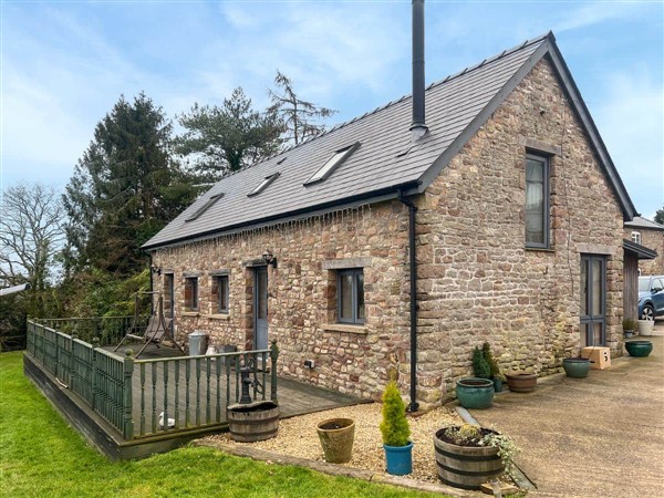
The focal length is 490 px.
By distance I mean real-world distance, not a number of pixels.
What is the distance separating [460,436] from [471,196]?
4.52 m

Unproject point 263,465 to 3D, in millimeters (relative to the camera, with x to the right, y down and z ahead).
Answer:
(-748, 2379, 5422)

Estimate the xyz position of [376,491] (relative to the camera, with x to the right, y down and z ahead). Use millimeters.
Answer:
(420, 2277, 4621)

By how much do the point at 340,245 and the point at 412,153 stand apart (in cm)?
207

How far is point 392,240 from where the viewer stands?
7.95m

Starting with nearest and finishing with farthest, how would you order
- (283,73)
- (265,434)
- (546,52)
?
(265,434)
(546,52)
(283,73)

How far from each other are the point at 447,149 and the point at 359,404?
432 centimetres

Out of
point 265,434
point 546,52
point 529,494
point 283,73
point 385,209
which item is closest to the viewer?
point 529,494

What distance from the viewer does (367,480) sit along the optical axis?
16.0ft

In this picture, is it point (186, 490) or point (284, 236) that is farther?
point (284, 236)

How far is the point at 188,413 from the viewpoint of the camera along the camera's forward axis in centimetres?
644

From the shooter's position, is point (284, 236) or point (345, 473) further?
point (284, 236)

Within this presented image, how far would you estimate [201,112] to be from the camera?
99.6 feet

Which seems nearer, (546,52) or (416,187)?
(416,187)

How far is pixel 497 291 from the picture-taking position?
8594mm

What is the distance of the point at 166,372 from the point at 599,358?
852 centimetres

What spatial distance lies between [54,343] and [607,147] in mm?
12499

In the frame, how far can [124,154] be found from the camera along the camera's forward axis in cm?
2906

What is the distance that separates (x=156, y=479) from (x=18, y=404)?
20.7 feet

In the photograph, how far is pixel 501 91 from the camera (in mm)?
8695

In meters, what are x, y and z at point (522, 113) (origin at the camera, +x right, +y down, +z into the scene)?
(3.58, -2.55, 9.26)

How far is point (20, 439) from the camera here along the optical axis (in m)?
7.48

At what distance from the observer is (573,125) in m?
10.4
